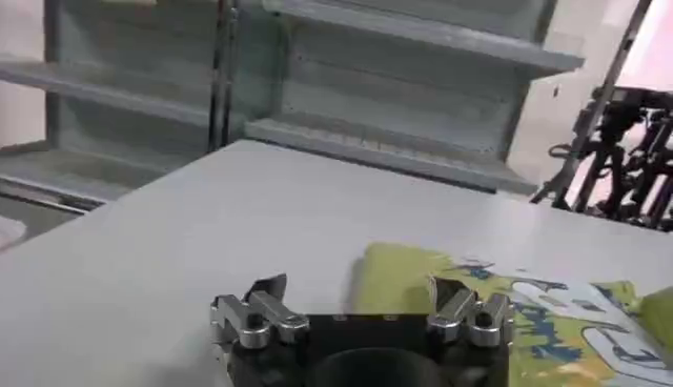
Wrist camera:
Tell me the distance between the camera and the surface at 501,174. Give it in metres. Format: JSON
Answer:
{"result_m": 1.08}
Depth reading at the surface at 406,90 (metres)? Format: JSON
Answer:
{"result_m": 1.32}
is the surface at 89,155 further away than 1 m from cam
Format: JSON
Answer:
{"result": true}
